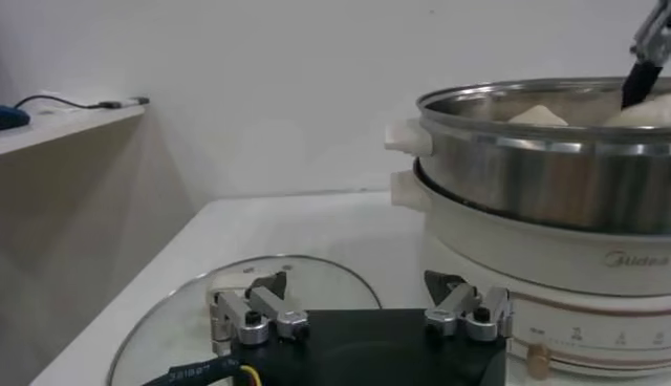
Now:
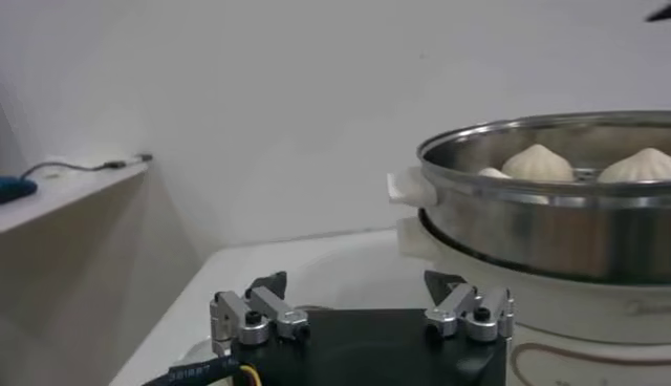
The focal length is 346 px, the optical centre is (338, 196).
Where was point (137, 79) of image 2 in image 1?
[135, 16]
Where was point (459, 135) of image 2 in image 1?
[462, 93]
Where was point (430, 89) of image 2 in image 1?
[437, 47]
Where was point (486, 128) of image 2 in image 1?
[490, 88]
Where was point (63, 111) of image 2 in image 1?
[56, 45]
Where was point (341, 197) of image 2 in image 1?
[338, 155]
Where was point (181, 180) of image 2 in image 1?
[178, 127]
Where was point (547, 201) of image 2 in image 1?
[544, 147]
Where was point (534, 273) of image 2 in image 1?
[523, 221]
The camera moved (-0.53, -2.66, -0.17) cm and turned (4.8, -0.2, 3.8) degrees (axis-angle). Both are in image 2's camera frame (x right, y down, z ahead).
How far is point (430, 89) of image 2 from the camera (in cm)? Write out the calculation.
Same point in image 1: (437, 47)
Lens distortion: small
With the camera's turn undone = (437, 47) rotated by (-4.8, 0.2, -3.8) degrees = (426, 74)
Shift in y = 74 - 89 = -15 px
Pixels from centre = 74 - 196 = -122 px
Depth = (focal length × move down - pixels from centre × move ahead) / shift = (346 × (-2.66) - (-122) × (-0.17)) / (-15) = (-920.36 - 20.74) / (-15) = -941.1 / (-15) = 62.7 cm
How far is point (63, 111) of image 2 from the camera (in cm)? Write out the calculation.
Same point in image 1: (56, 45)
Lens distortion: small
With the camera's turn undone = (56, 45) rotated by (-4.8, 0.2, -3.8) degrees = (58, 97)
Shift in y = 97 - 111 = -14 px
Pixels from centre = 97 - 196 = -99 px
Depth = (focal length × move down - pixels from centre × move ahead) / shift = (346 × (-2.66) - (-99) × (-0.17)) / (-14) = (-920.36 - 16.83) / (-14) = -937.19 / (-14) = 66.9 cm
